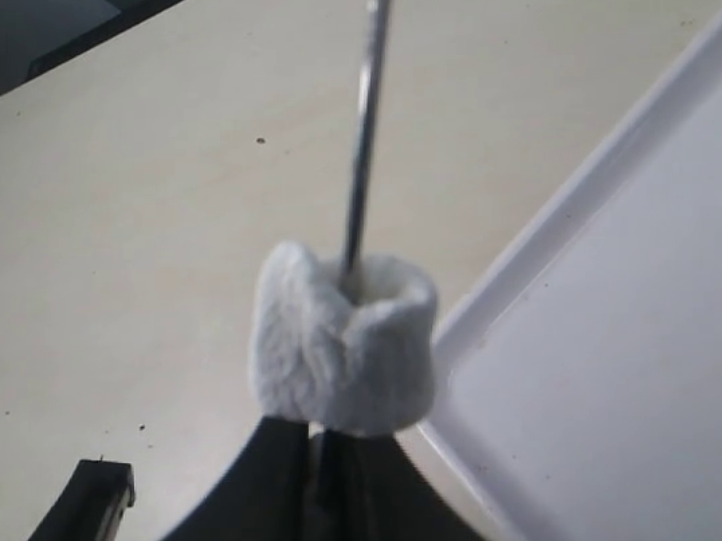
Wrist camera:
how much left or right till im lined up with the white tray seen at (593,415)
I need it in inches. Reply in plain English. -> Maybe 4.2 inches right.
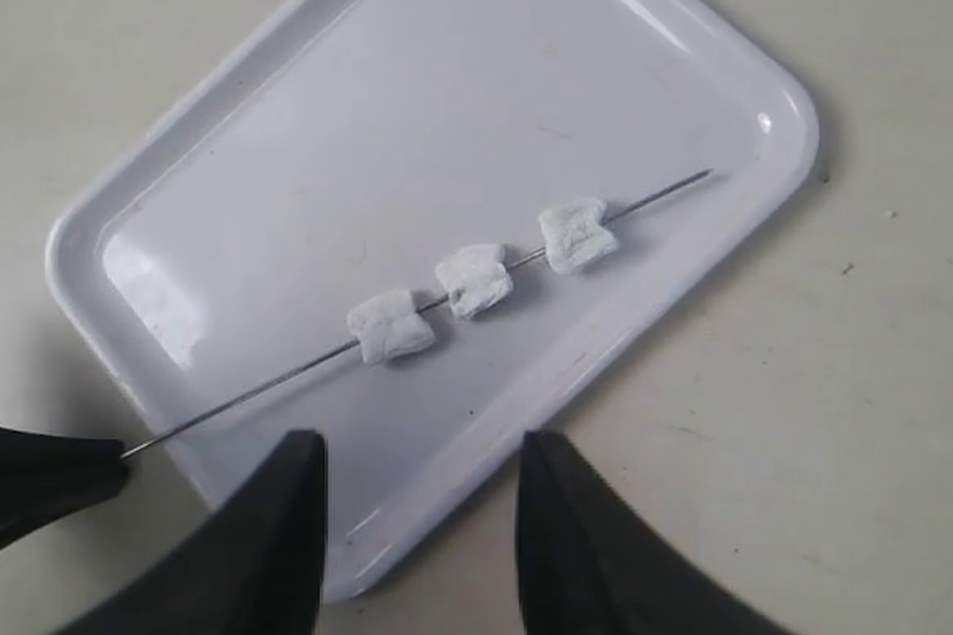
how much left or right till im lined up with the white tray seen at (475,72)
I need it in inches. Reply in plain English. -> Maybe 0.9 inches right.
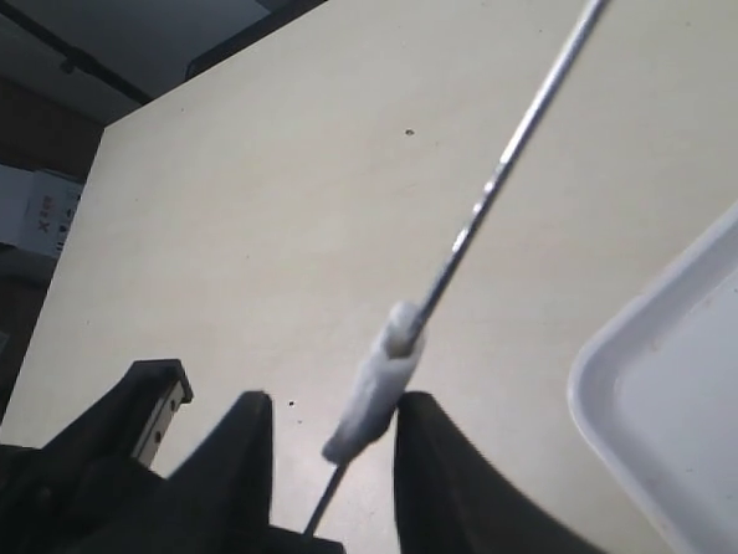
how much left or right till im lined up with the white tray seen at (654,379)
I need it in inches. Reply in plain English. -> Maybe 5.3 inches right.
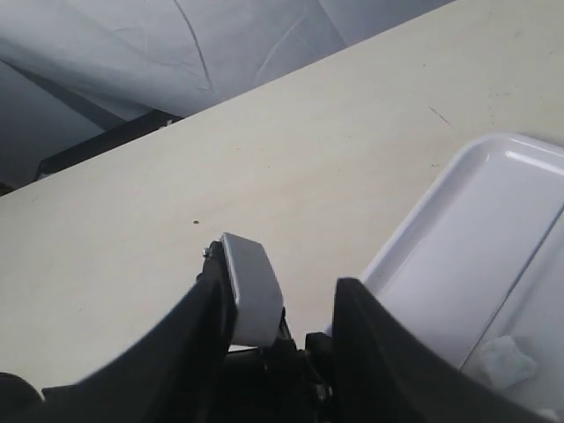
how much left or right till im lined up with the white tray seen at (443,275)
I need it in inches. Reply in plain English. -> Maybe 4.6 inches right.
